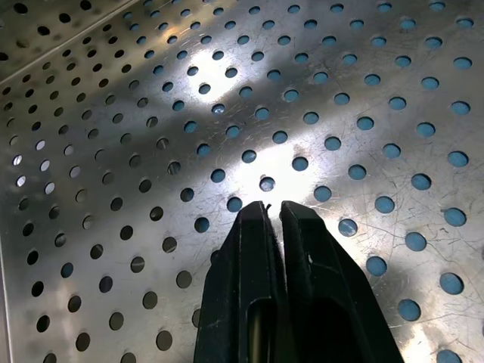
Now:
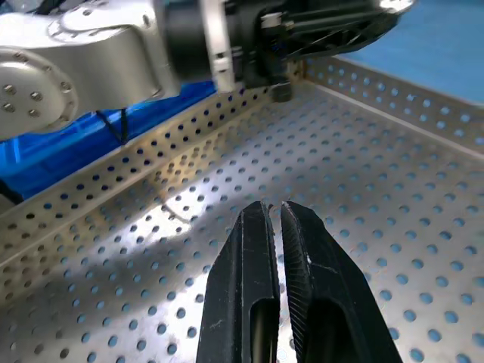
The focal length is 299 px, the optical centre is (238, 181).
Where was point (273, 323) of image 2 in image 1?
on the gripper
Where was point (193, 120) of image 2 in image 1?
out of view
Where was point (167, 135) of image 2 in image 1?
out of view
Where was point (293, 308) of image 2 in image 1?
on the gripper
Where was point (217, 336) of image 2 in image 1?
on the gripper
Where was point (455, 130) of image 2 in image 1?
out of view
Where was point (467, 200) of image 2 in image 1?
out of view
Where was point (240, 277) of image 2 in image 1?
on the gripper
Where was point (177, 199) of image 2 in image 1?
out of view
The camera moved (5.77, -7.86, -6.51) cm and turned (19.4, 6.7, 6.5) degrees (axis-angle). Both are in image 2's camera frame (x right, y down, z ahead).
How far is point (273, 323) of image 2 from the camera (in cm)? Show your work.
Same point in image 1: it moves with the camera, so can't triangulate
Estimated depth ≈ 6.2 cm
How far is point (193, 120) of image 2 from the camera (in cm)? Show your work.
Same point in image 1: out of view, so can't triangulate
Estimated depth ≈ 29.5 cm
